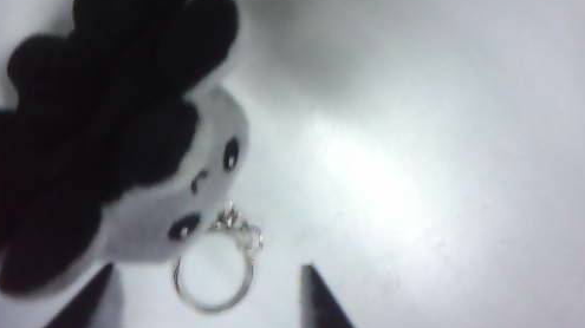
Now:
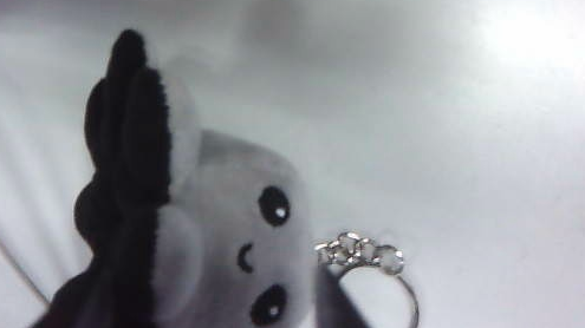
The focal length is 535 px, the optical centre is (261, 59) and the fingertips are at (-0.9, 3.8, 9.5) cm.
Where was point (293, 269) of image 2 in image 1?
[212, 208]
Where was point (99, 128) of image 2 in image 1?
[108, 3]
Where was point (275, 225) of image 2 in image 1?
[225, 169]
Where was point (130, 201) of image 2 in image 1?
[150, 89]
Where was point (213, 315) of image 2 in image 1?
[151, 212]
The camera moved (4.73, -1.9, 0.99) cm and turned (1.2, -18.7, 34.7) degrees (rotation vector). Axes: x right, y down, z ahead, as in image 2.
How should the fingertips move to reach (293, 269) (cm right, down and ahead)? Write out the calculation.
In image 1: (212, 208)
Lens distortion: small
With the camera's turn undone = (212, 208) rotated by (-1.2, 18.7, -34.7) degrees = (483, 175)
Parallax in x = 483 - 293 = 190 px
Pixels from centre = 483 - 261 = 222 px
Depth = (focal length · move right - pixels from centre · move ahead) / parallax = (535 · 4.73 - 222 · 0.99) / 190 = (2530.55 - 219.78) / 190 = 2310.77 / 190 = 12.2 cm
Right of the camera = (x - centre x) · depth / focal length = (293 - 261) · 12.2 / 535 = 0.7 cm
Down from the camera = (y - centre y) · depth / focal length = (269 - 59) · 12.2 / 535 = 4.8 cm
Offset = (right, down, depth) - fingertips = (0.7, 4.8, 12.2) - (-0.9, 3.8, 9.5) = (1.6, 1.0, 2.7) cm
Is that point where the fingertips would close? no
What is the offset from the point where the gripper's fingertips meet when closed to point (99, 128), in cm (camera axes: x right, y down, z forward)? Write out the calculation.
In image 1: (108, 3)
Lens distortion: small
With the camera's turn undone = (108, 3) rotated by (-1.2, 18.7, -34.7) degrees = (275, 58)
Parallax in x = 275 - 99 = 176 px
Pixels from centre = 275 - 261 = 14 px
Depth = (focal length · move right - pixels from centre · move ahead) / parallax = (535 · 4.73 - 14 · 0.99) / 176 = (2530.55 - 13.86) / 176 = 2516.69 / 176 = 14.3 cm
Right of the camera = (x - centre x) · depth / focal length = (99 - 261) · 14.3 / 535 = -4.3 cm
Down from the camera = (y - centre y) · depth / focal length = (128 - 59) · 14.3 / 535 = 1.8 cm
Offset = (right, down, depth) - fingertips = (-4.3, 1.8, 14.3) - (-0.9, 3.8, 9.5) = (-3.4, -2.0, 4.8) cm
Is that point where the fingertips would close? no
